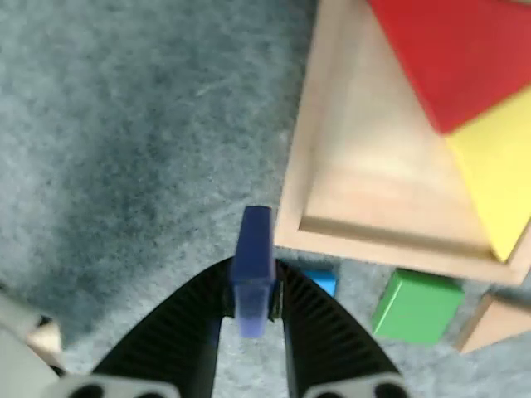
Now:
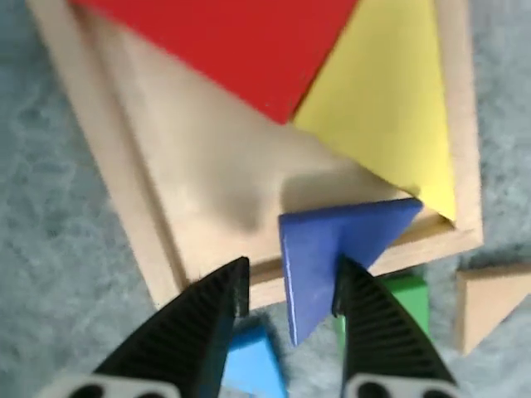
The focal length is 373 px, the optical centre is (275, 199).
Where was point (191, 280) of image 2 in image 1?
[305, 218]
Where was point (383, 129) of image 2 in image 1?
[502, 174]
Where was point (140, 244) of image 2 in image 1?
[292, 177]
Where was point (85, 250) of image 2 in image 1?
[243, 163]
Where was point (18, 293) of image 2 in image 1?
[177, 172]
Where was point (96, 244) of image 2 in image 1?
[254, 162]
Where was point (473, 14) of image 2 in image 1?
out of view
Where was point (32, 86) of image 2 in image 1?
[277, 29]
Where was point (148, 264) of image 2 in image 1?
[289, 193]
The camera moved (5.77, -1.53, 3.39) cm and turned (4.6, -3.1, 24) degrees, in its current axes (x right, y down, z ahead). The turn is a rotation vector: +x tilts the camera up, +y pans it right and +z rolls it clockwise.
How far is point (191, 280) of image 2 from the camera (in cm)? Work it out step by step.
Match in image 1: (305, 218)
Lens distortion: small
Corrected for the turn = (305, 218) rotated by (-4.6, 3.1, -24) degrees = (337, 229)
Disparity in x = 337 - 191 = 146 px
Pixels from centre = 337 - 275 = 62 px
Depth = (focal length * move right - pixels from centre * move ahead) / disparity = (373 * 5.77 - 62 * 3.39) / 146 = (2152.21 - 210.18) / 146 = 1942.03 / 146 = 13.3 cm
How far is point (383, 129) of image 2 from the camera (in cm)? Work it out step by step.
Match in image 1: (502, 174)
Lens distortion: small
Corrected for the turn = (502, 174) rotated by (-4.6, 3.1, -24) degrees = (502, 107)
Disparity in x = 502 - 383 = 119 px
Pixels from centre = 502 - 275 = 227 px
Depth = (focal length * move right - pixels from centre * move ahead) / disparity = (373 * 5.77 - 227 * 3.39) / 119 = (2152.21 - 769.53) / 119 = 1382.68 / 119 = 11.6 cm
